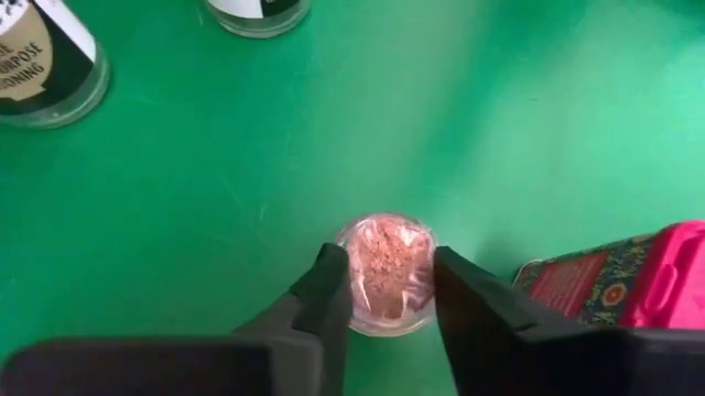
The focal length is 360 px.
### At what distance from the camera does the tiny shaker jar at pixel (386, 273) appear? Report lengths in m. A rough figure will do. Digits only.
0.11

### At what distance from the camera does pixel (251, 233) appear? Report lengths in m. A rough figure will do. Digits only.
0.15

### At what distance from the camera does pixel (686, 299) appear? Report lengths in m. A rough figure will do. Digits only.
0.08

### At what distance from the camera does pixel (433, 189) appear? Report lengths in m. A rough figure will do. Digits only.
0.17

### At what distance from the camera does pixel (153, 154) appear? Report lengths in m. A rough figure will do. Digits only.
0.16

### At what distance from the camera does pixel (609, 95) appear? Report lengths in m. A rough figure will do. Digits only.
0.19

